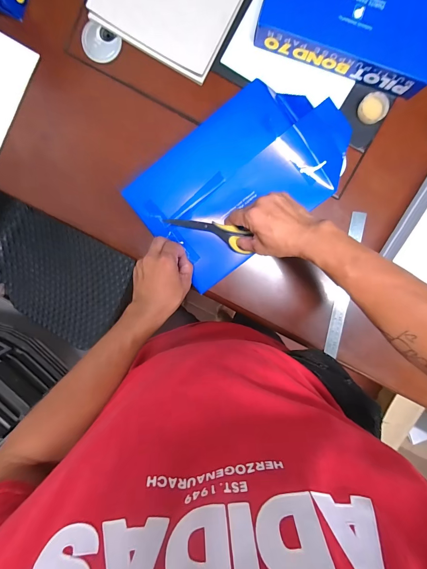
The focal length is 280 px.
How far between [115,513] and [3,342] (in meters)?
0.852

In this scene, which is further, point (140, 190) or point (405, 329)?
point (140, 190)

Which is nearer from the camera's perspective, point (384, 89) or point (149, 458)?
point (149, 458)

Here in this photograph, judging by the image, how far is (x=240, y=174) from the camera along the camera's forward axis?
0.458 m

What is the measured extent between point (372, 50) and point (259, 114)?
0.200 meters

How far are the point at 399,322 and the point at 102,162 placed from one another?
0.523 metres

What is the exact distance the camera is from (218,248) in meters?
0.483

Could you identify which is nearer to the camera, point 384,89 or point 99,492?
point 99,492

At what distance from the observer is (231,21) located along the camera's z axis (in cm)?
46.5

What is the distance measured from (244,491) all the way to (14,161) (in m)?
0.609

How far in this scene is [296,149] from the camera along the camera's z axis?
44.3 centimetres

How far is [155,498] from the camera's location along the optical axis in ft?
0.587

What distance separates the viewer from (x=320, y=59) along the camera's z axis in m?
0.457

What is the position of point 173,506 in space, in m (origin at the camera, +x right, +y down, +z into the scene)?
(-0.025, 0.139, 0.176)

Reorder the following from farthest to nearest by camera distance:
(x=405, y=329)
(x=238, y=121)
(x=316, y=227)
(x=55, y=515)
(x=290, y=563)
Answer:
(x=238, y=121) > (x=316, y=227) > (x=405, y=329) > (x=55, y=515) > (x=290, y=563)

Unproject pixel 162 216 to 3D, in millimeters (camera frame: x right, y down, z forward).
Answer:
(-86, -113, 469)

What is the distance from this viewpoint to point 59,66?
0.489 metres

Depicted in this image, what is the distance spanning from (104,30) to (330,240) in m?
0.527

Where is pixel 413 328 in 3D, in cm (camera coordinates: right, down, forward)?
(20.4, 4.5, 28.6)

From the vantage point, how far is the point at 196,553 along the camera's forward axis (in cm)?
14.8

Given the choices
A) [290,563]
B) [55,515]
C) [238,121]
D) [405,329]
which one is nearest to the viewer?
[290,563]

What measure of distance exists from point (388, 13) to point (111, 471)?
681 millimetres

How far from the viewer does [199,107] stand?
0.497 meters
